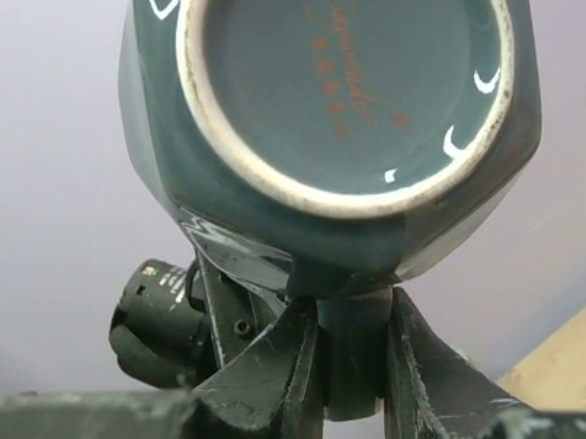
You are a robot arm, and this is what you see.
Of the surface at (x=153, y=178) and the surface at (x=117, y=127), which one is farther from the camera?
the surface at (x=117, y=127)
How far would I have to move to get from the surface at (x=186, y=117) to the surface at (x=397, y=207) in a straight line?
0.031 m
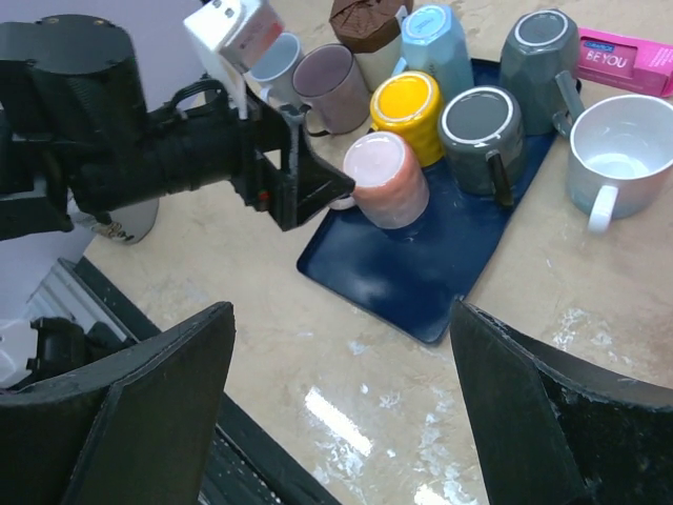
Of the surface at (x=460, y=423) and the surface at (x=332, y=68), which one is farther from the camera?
the surface at (x=332, y=68)
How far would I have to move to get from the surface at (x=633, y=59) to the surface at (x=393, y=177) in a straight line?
0.296 m
